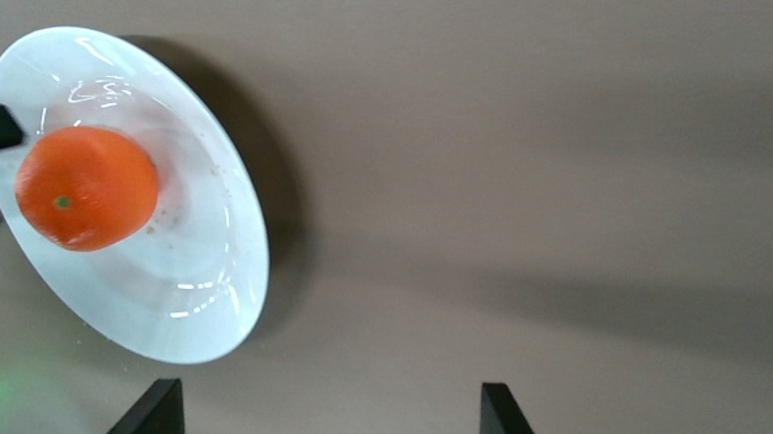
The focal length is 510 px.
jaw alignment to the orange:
5.7 inches to the left, 2.3 inches up
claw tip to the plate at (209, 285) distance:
7.4 inches
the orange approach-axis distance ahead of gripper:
4.8 inches
